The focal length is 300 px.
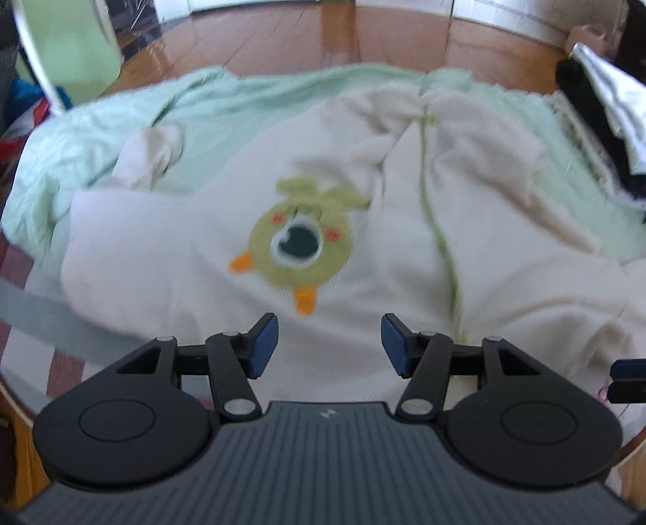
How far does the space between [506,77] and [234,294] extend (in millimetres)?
865

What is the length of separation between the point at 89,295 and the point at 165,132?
0.266m

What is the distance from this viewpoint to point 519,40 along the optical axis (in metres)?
0.940

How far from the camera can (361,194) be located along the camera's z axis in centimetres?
29.1

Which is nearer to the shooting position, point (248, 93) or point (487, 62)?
point (248, 93)

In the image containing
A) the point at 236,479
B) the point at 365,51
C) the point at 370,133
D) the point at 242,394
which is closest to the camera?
the point at 236,479

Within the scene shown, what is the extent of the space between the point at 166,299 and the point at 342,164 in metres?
0.229

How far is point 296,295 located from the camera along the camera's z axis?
0.235 metres

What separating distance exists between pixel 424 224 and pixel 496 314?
0.108 meters

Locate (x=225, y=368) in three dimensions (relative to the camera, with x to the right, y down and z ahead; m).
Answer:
(-0.028, 0.030, 0.075)

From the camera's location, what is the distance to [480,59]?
670mm

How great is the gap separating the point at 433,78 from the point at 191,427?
0.581 meters

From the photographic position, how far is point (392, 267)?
0.245 m

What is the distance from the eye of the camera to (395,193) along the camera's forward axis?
0.294m

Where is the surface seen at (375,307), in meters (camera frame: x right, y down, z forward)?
(0.038, 0.039, 0.230)

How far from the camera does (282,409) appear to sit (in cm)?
6.1

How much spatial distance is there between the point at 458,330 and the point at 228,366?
19.9 centimetres

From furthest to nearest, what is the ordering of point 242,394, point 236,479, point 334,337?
point 334,337 > point 242,394 > point 236,479

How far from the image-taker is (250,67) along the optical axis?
0.589m

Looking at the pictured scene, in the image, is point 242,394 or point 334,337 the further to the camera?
point 334,337

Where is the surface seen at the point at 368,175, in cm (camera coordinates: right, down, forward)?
(4.4, -8.8, 31.2)

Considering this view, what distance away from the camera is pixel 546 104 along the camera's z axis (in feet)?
1.475

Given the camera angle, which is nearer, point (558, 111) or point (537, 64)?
point (558, 111)
